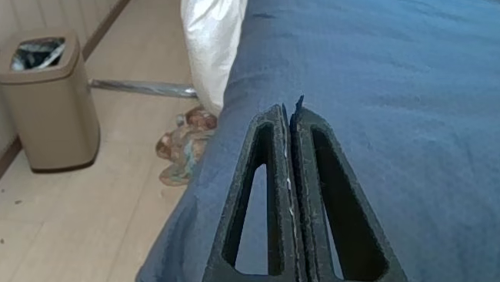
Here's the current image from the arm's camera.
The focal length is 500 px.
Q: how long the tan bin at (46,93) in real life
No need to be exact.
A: 13 inches
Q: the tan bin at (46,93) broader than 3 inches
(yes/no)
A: yes
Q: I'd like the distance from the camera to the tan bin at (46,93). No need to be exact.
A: 42 inches
